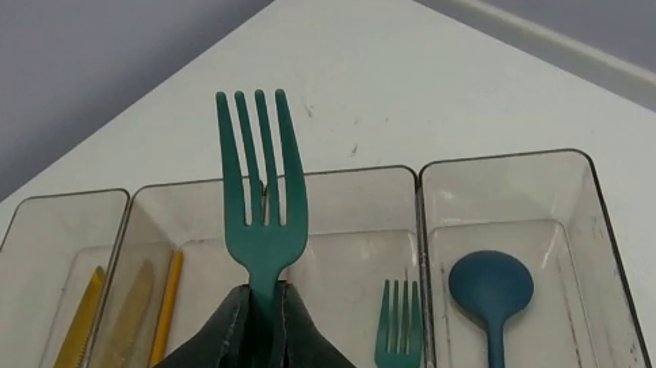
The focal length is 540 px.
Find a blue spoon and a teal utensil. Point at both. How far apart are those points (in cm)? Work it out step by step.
Blue spoon: pixel (491, 284), depth ~ 27.0 cm
Teal utensil: pixel (400, 332), depth ~ 27.8 cm
Difference in the image plane ~ 5.1 cm
Depth difference = 27.8 - 27.0 = 0.8 cm
Distance = sqrt(difference in the image plane**2 + depth difference**2) = sqrt(5.1**2 + 0.8**2) = 5.2 cm
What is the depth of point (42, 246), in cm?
33.3
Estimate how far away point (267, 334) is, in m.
0.133
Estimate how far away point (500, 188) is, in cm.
27.5
